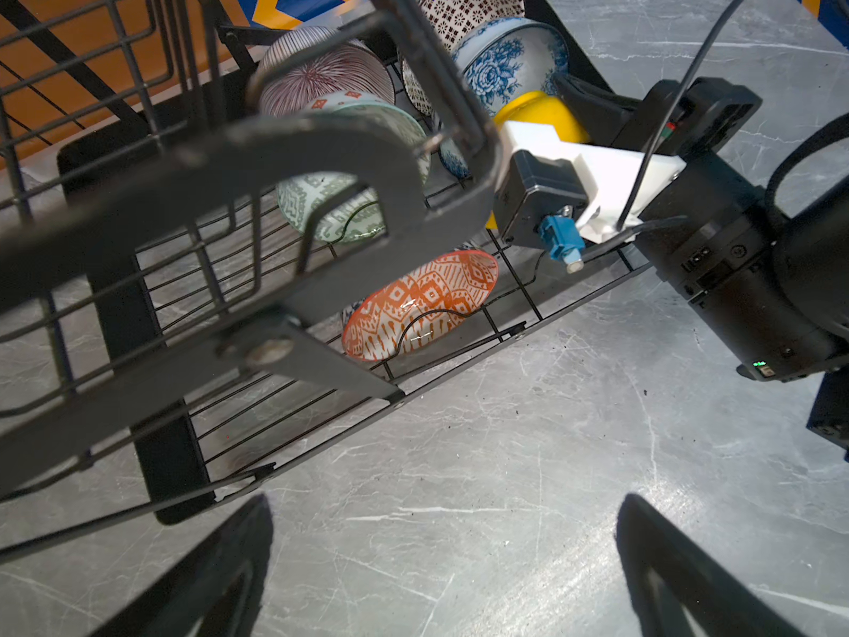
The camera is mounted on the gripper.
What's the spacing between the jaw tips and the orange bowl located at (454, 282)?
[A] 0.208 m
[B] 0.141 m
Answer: [A]
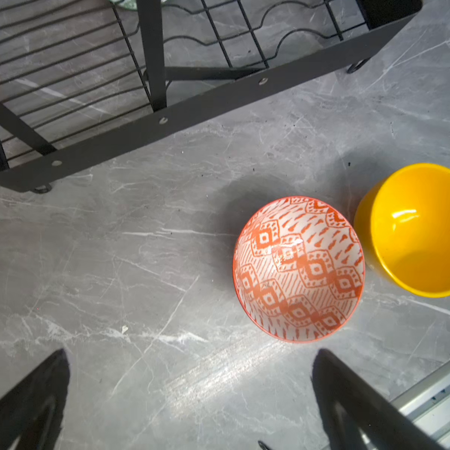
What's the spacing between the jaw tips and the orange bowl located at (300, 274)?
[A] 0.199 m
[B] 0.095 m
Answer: [A]
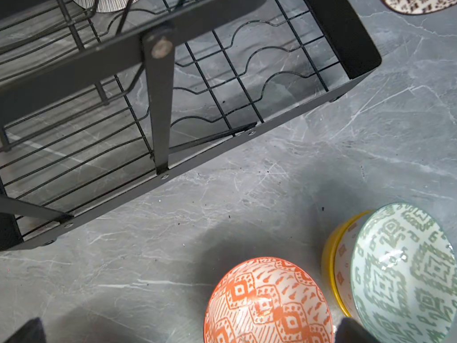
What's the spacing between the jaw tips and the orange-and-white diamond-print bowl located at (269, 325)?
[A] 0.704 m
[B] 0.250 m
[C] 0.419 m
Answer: [B]
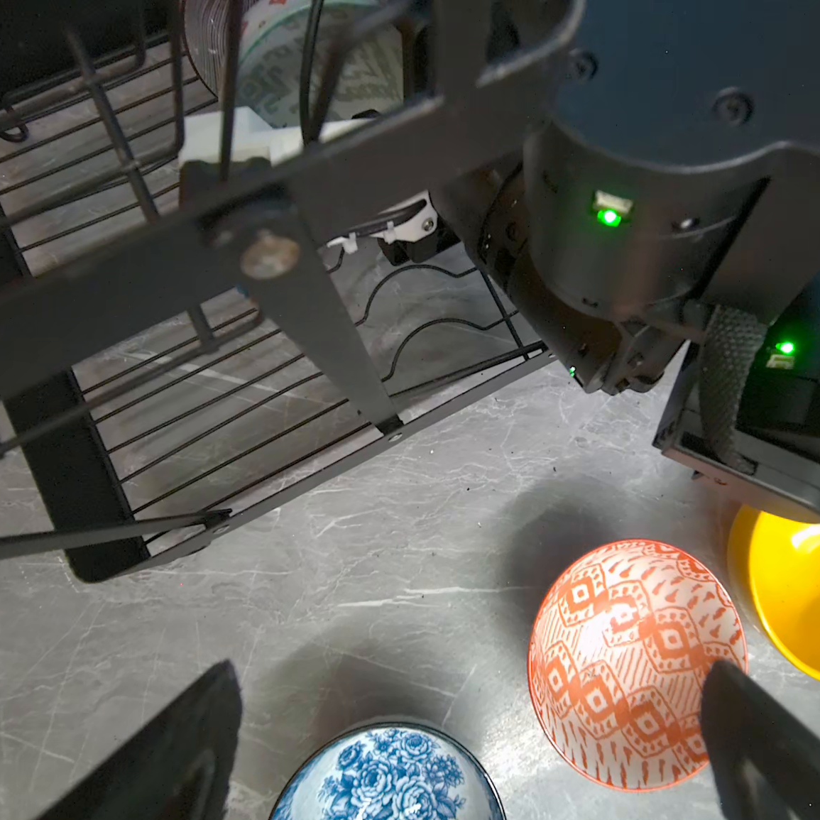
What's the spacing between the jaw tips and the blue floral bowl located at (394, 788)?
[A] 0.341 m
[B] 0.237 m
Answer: [B]
